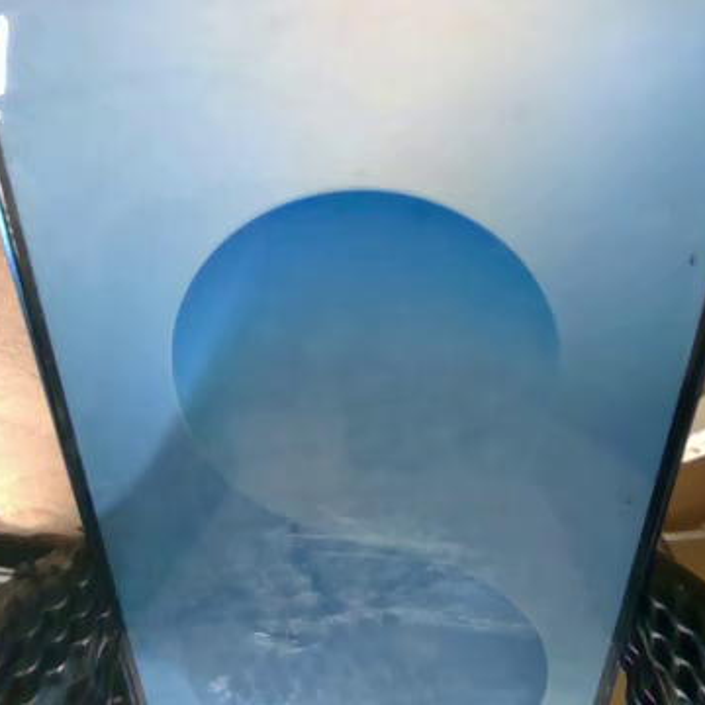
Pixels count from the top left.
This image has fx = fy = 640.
How close are the fingertips to the phone near (x=373, y=212), distance-wise? Reply in plain English.
Answer:
The gap is 5.6 cm.
